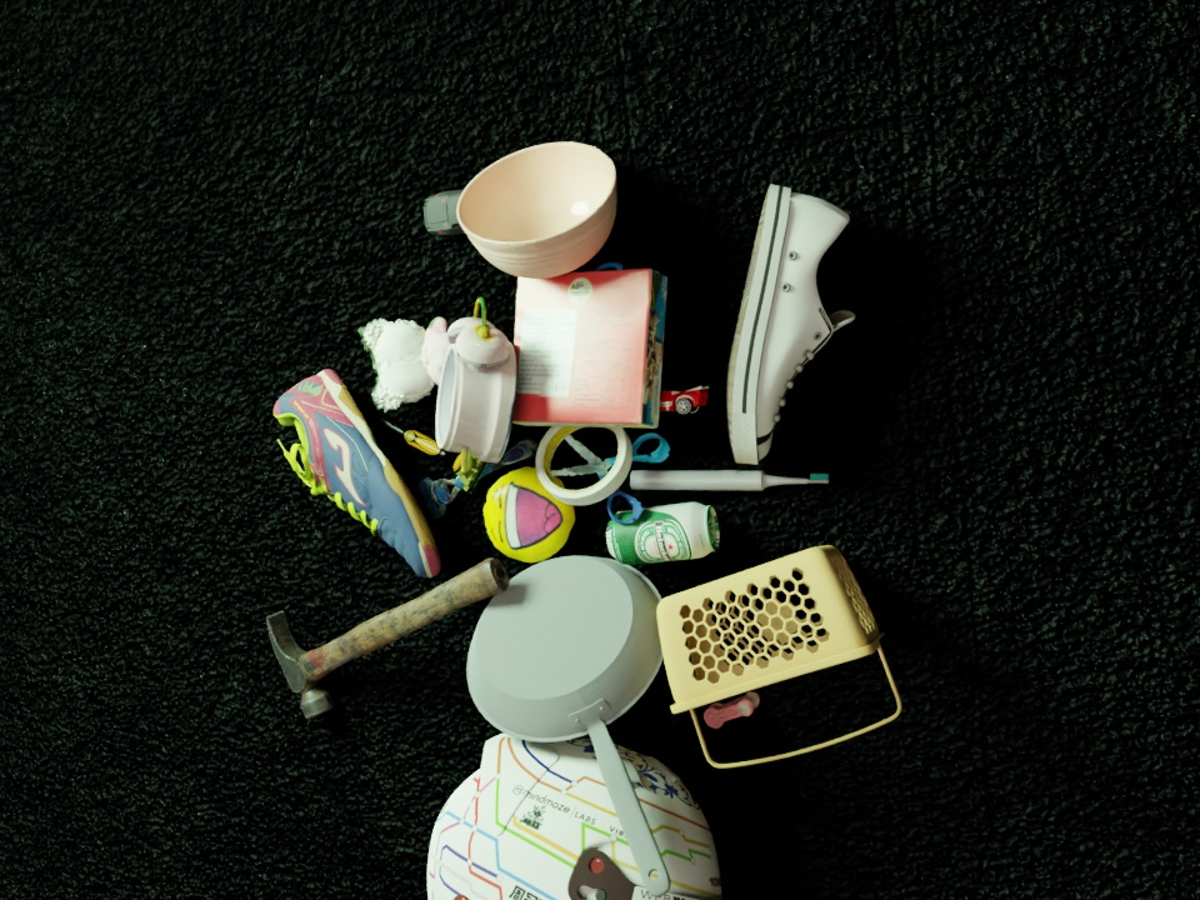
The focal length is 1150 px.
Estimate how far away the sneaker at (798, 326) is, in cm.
101.8
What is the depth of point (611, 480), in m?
1.092
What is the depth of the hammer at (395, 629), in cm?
116.9
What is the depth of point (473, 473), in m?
1.154
